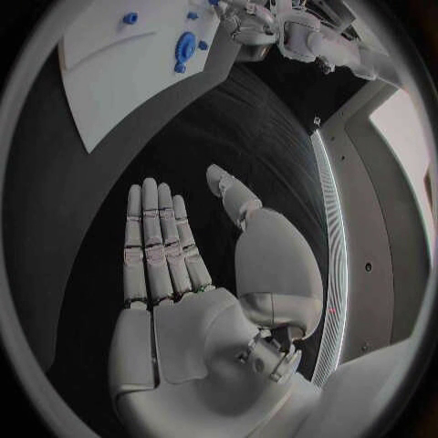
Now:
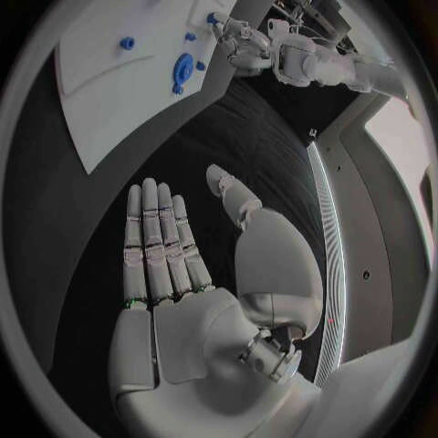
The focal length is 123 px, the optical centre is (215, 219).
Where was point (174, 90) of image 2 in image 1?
[176, 69]
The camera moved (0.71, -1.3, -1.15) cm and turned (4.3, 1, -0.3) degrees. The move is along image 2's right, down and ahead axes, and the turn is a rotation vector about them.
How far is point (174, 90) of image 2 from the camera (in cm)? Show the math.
Same point in image 1: (176, 69)
Lens distortion: too large to triangulate
Estimated depth ≈ 21.5 cm
